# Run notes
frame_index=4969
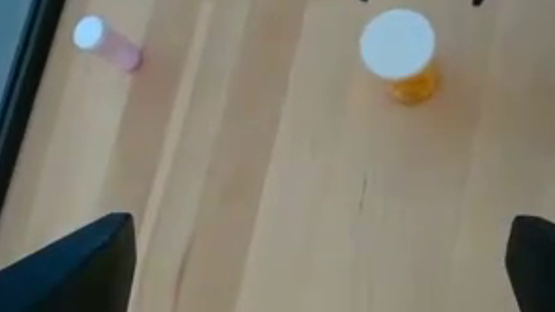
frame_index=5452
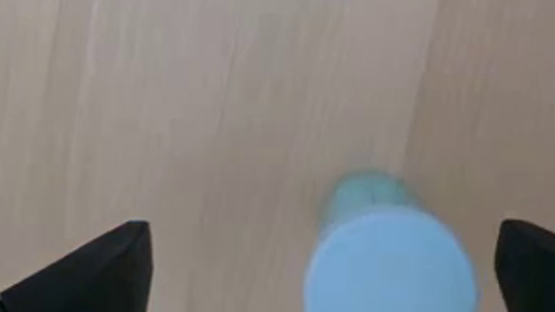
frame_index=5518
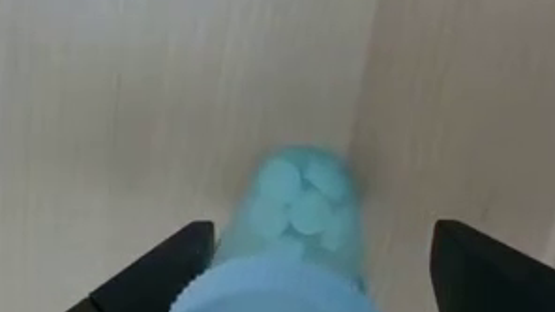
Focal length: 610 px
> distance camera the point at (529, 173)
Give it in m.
About 0.120 m.
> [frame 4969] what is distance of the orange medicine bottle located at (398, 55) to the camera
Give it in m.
About 0.371 m.
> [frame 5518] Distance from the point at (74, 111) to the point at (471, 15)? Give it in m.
About 0.080 m.
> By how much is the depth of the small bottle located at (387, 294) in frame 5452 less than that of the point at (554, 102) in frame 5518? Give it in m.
0.022 m.
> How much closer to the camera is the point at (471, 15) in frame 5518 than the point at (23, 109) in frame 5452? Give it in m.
0.048 m.
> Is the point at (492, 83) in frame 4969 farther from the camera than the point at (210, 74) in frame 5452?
Yes.
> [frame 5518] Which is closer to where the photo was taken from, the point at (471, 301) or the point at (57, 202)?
The point at (471, 301).
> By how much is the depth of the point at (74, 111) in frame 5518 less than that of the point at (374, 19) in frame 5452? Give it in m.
0.028 m.
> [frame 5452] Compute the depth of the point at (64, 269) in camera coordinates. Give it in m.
About 0.082 m.
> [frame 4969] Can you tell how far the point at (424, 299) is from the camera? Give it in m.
About 0.396 m.
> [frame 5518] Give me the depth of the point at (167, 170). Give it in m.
About 0.125 m.
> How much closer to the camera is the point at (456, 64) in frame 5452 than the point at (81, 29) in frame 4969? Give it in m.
0.317 m.
